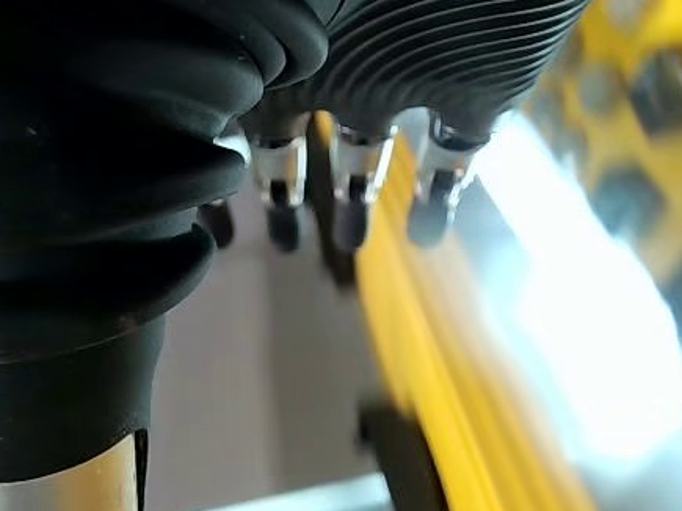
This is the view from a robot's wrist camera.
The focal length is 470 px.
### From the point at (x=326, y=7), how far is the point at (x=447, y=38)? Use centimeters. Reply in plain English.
From the point at (x=326, y=7) to the point at (x=447, y=38) it is 4.0 centimeters.

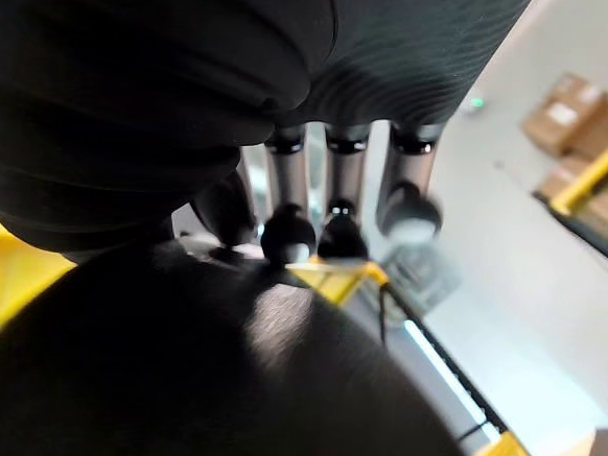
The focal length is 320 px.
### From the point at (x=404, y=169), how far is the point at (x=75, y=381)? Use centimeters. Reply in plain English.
From the point at (x=404, y=169) to the point at (x=75, y=381) it is 11.2 centimeters.

